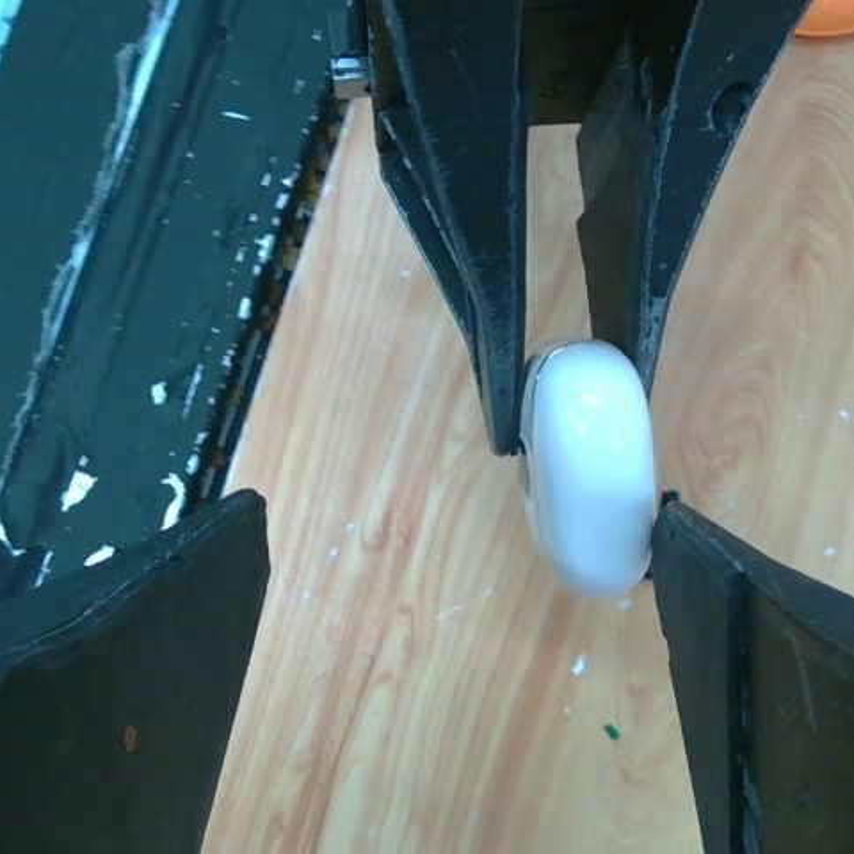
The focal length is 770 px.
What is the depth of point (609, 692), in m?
0.263
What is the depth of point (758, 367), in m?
0.271
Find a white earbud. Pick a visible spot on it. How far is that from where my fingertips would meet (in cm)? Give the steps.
Where the fingertips would meet: pixel (458, 515), depth ~ 14.9 cm
White earbud: pixel (588, 427), depth ~ 14.3 cm
Forward = object depth - fingertip depth = 14.3 - 14.9 = -0.6 cm
Right of the fingertips ~ 2.4 cm
Down from the fingertips ~ -1.7 cm
Distance = sqrt(forward**2 + right**2 + down**2) = sqrt((-0.6)**2 + 2.4**2 + (-1.7)**2) = 3.0 cm
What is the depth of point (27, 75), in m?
0.276
